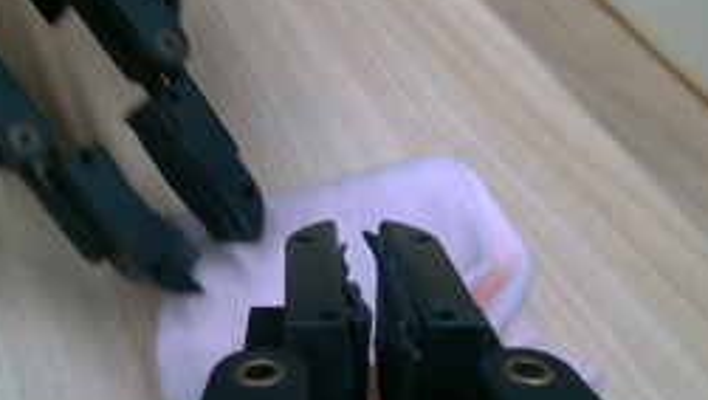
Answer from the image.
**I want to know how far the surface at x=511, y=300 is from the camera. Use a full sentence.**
The z-distance from the camera to the surface at x=511, y=300 is 15.8 centimetres.

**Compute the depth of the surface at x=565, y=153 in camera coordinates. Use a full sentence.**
The z-distance from the camera to the surface at x=565, y=153 is 19.8 centimetres.

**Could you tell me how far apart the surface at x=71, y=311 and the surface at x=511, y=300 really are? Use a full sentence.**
The surface at x=511, y=300 lies at a distance from the surface at x=71, y=311 of about 11.0 centimetres.

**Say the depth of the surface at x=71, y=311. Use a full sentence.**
The surface at x=71, y=311 appears at a camera distance of 14.5 centimetres.

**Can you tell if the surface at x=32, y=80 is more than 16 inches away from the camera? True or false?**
false

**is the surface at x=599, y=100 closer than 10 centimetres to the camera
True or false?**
false

